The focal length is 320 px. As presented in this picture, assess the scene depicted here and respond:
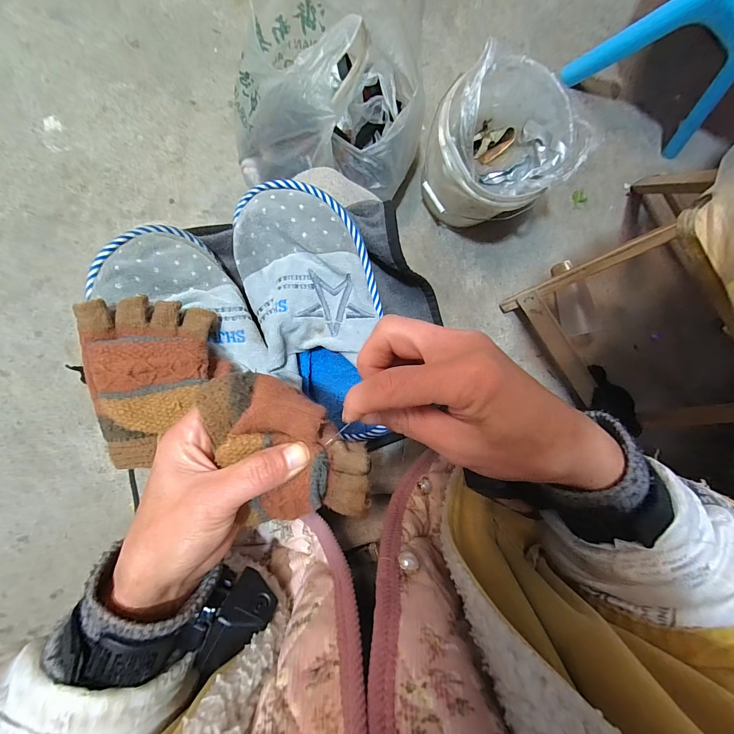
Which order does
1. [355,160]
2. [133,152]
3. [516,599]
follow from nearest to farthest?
[516,599]
[355,160]
[133,152]

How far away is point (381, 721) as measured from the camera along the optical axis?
12.6 cm

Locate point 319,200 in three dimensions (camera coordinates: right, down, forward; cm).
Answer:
(-3.7, -13.1, 25.4)

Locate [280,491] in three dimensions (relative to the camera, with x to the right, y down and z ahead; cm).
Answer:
(-4.9, 7.1, 18.5)

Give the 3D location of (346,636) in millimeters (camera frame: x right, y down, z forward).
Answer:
(-10, 130, 157)

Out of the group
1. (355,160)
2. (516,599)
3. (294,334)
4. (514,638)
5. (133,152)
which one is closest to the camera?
(514,638)

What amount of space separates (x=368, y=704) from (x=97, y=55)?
1.105m

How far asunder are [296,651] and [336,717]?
37mm

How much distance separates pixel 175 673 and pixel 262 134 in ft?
2.340

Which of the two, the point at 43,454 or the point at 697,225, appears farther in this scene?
the point at 43,454

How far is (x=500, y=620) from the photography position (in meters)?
0.148

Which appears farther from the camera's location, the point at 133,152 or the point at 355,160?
the point at 133,152

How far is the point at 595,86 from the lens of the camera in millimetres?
840

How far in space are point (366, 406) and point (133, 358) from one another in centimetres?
17.5

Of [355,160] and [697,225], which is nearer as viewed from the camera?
[697,225]

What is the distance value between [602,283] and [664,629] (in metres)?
0.879

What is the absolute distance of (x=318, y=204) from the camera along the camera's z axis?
25.2cm

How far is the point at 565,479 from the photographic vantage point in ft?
0.522

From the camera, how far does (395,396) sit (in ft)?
0.498

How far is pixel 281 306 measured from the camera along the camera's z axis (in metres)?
0.255

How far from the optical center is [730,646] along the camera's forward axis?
0.563ft

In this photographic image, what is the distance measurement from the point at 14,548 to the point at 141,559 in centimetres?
94.5

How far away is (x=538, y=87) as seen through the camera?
1.968ft
